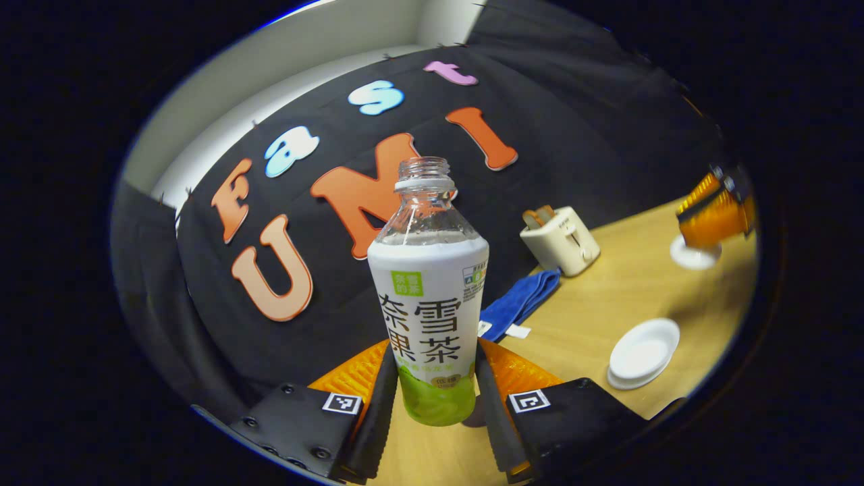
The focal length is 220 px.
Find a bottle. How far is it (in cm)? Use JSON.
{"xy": [427, 255], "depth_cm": 8.0}
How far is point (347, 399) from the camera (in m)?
0.062
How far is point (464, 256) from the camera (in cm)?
8.4
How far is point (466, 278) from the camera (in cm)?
8.7
